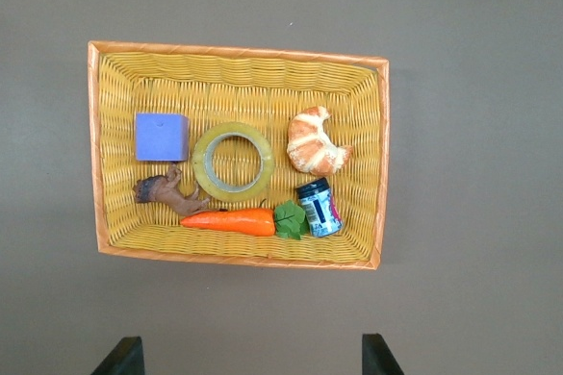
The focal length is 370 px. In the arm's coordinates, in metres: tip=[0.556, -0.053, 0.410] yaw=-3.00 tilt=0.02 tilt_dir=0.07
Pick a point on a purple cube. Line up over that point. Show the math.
Purple cube: pixel (162, 134)
Where the gripper would land: (274, 217)
Offset right in the image ≈ -0.148 m
Offset up in the image ≈ 0.118 m
Image right, in the arm's axes = (cos(yaw), sin(yaw)) = (cos(-3.00), sin(-3.00)) = (-0.990, -0.141)
Image up, in the arm's axes = (-sin(yaw), cos(yaw)) = (0.141, -0.990)
Move = offset right × image right + offset up × image up = -0.148 × (-0.990, -0.141) + 0.118 × (0.141, -0.990) = (0.163, -0.096) m
New position = tip + move = (0.556, -0.053) + (0.163, -0.096) = (0.719, -0.149) m
Distance to move = √(0.163² + (-0.096)²) = 0.189 m
Lined up before moving (within 0.02 m)? 0.189 ≥ 0.02, so no
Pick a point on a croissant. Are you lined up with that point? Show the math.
Croissant: pixel (313, 155)
Where the gripper would land: (274, 217)
Offset right in the image ≈ 0.054 m
Offset up in the image ≈ 0.087 m
Image right, in the arm's axes = (cos(yaw), sin(yaw)) = (cos(-3.00), sin(-3.00)) = (-0.990, -0.141)
Image up, in the arm's axes = (-sin(yaw), cos(yaw)) = (0.141, -0.990)
Move = offset right × image right + offset up × image up = 0.054 × (-0.990, -0.141) + 0.087 × (0.141, -0.990) = (-0.041, -0.094) m
New position = tip + move = (0.556, -0.053) + (-0.041, -0.094) = (0.515, -0.147) m
Distance to move = √((-0.041)² + (-0.094)²) = 0.103 m
Lined up (within 0.02 m)? 0.103 ≥ 0.02, so no
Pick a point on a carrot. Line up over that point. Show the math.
Carrot: pixel (255, 222)
Where the gripper would land: (274, 217)
Offset right in the image ≈ -0.028 m
Offset up in the image ≈ -0.007 m
Image right, in the arm's axes = (cos(yaw), sin(yaw)) = (cos(-3.00), sin(-3.00)) = (-0.990, -0.141)
Image up, in the arm's axes = (-sin(yaw), cos(yaw)) = (0.141, -0.990)
Move = offset right × image right + offset up × image up = -0.028 × (-0.990, -0.141) + (-0.007) × (0.141, -0.990) = (0.027, 0.011) m
New position = tip + move = (0.556, -0.053) + (0.027, 0.011) = (0.583, -0.042) m
Distance to move = √(0.027² + 0.011²) = 0.029 m
Lined up before moving (within 0.02 m)? 0.029 ≥ 0.02, so no
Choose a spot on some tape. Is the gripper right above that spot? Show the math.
Tape: pixel (228, 193)
Where the gripper would land: (274, 217)
Offset right in the image ≈ -0.065 m
Offset up in the image ≈ 0.035 m
Image right, in the arm's axes = (cos(yaw), sin(yaw)) = (cos(-3.00), sin(-3.00)) = (-0.990, -0.141)
Image up, in the arm's axes = (-sin(yaw), cos(yaw)) = (0.141, -0.990)
Move = offset right × image right + offset up × image up = -0.065 × (-0.990, -0.141) + 0.035 × (0.141, -0.990) = (0.069, -0.025) m
New position = tip + move = (0.556, -0.053) + (0.069, -0.025) = (0.625, -0.078) m
Distance to move = √(0.069² + (-0.025)²) = 0.073 m
Lined up (within 0.02 m)? 0.073 ≥ 0.02, so no
